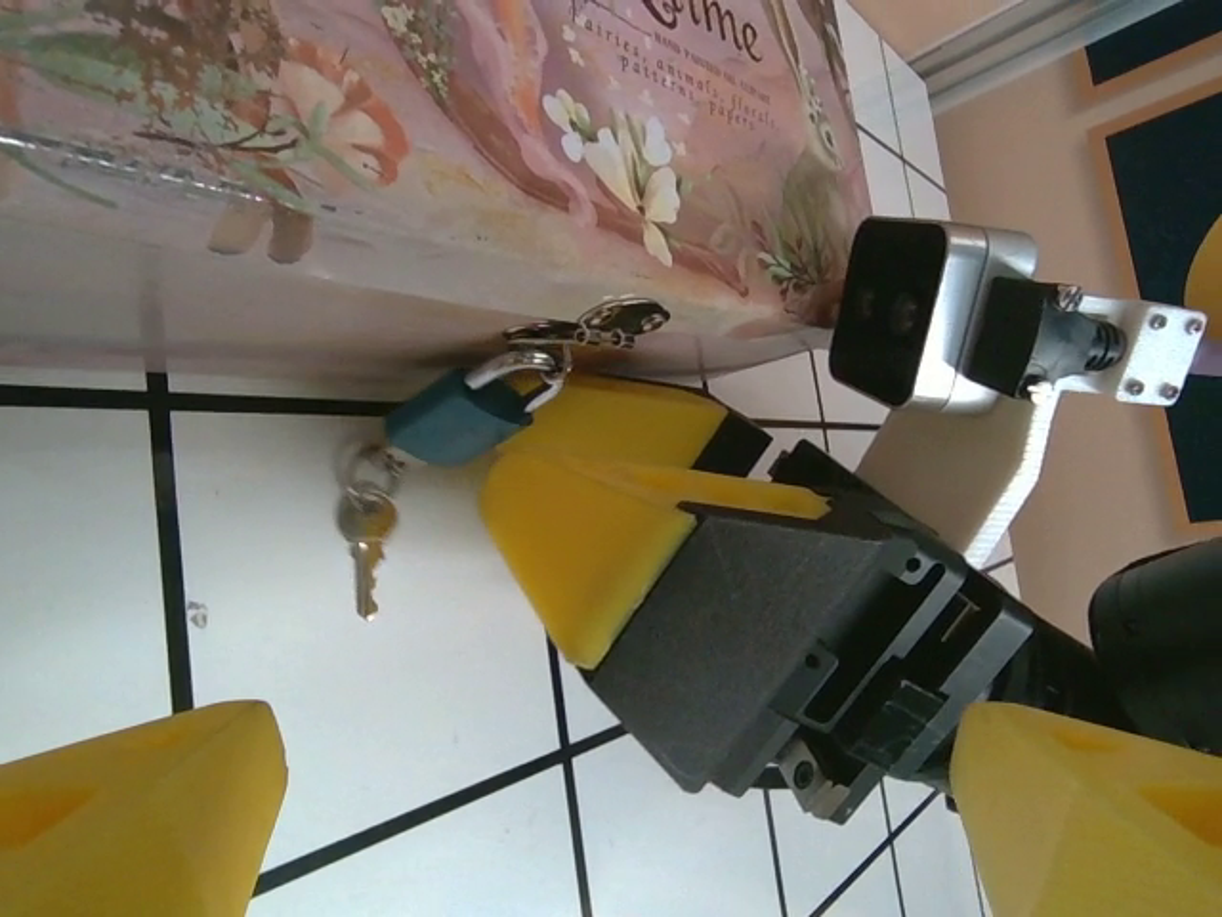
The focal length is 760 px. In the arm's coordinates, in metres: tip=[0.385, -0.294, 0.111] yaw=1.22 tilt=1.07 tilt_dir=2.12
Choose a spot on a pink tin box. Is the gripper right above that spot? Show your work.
Pink tin box: at (382, 115)
Spot straight below the gripper: (255, 717)
Error right in the picture ≈ -0.033 m, ignoring height (the point only appears right of the landing spot because of the viewpoint)
Error up in the picture ≈ 0.079 m
Picture right, in the arm's axes = (cos(yaw), sin(yaw)) = (cos(1.22), sin(1.22)) = (0.344, 0.939)
Picture up, in the arm's axes = (-sin(yaw), cos(yaw)) = (-0.939, 0.344)
Move = error right × picture right + error up × picture up = -0.033 × (0.344, 0.939) + 0.079 × (-0.939, 0.344) = (-0.086, -0.004) m
Target = tip + move = (0.385, -0.294) + (-0.086, -0.004) = (0.299, -0.298) m
Length of the move = √((-0.086)² + (-0.004)²) = 0.086 m
Lined up (within 0.02 m)? 0.086 ≥ 0.02, so no
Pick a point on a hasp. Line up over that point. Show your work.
Hasp: at (583, 329)
Spot straight below the gripper: (255, 717)
Error right in the picture ≈ 0.026 m
Error up in the picture ≈ 0.075 m
Picture right, in the arm's axes = (cos(yaw), sin(yaw)) = (cos(1.22), sin(1.22)) = (0.344, 0.939)
Picture up, in the arm's axes = (-sin(yaw), cos(yaw)) = (-0.939, 0.344)
Move = error right × picture right + error up × picture up = 0.026 × (0.344, 0.939) + 0.075 × (-0.939, 0.344) = (-0.061, 0.050) m
Target = tip + move = (0.385, -0.294) + (-0.061, 0.050) = (0.324, -0.244) m
Length of the move = √((-0.061)² + 0.050²) = 0.079 m
Lined up to begin with (within 0.02 m)? 0.079 ≥ 0.02, so no
